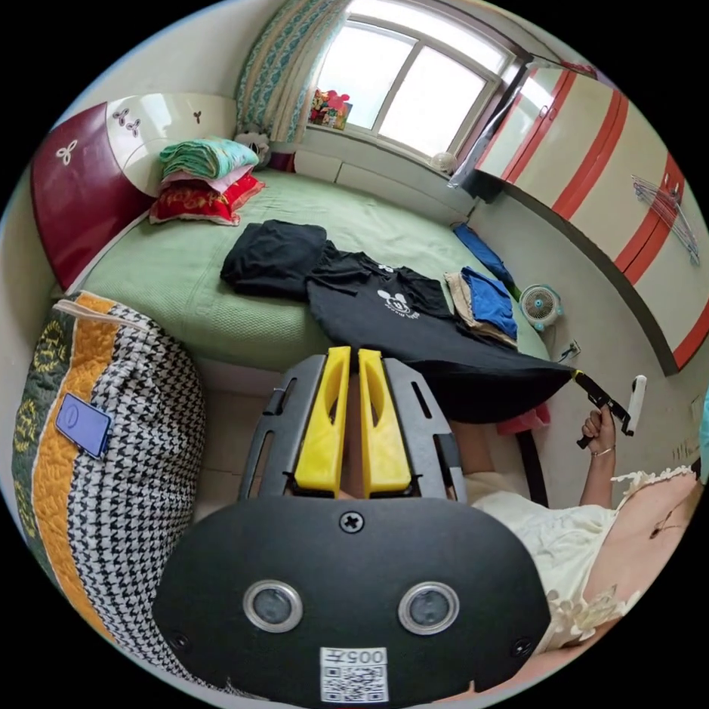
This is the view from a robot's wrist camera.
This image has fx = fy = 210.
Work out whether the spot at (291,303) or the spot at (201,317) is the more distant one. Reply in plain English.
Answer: The spot at (291,303), it's more distant.
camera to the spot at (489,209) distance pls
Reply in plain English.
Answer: Looks like 172.9 cm.
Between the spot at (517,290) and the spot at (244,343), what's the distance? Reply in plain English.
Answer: Roughly 207.2 cm in a straight line.
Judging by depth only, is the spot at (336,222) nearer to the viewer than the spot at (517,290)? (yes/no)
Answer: Yes.
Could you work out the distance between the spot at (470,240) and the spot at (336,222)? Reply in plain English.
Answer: Estimated: 149.0 cm.
